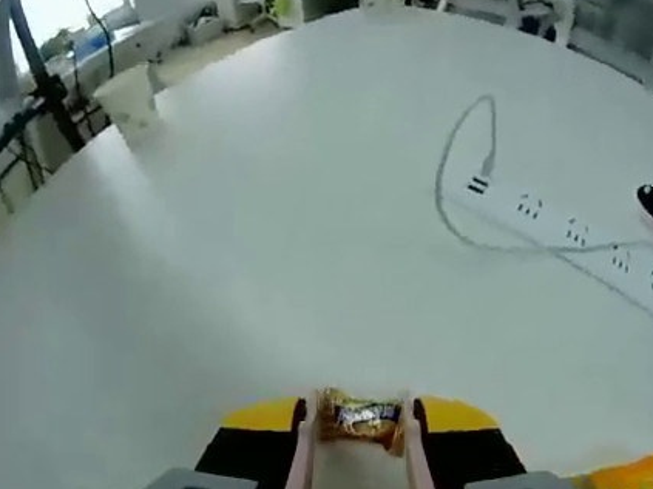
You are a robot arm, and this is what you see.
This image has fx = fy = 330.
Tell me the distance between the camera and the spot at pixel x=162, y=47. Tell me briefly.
The camera is 337.9 centimeters from the spot at pixel x=162, y=47.
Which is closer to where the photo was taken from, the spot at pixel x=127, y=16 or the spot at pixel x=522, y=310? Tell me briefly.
Going with the spot at pixel x=522, y=310.
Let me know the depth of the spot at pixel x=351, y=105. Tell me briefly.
32.0 centimeters.
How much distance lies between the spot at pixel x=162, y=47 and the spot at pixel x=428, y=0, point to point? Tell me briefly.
That's roughly 341.3 centimeters.
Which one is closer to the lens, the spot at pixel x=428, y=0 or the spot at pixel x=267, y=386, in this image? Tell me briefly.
It's the spot at pixel x=267, y=386.
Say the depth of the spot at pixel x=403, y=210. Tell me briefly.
It's about 21.9 centimeters away.
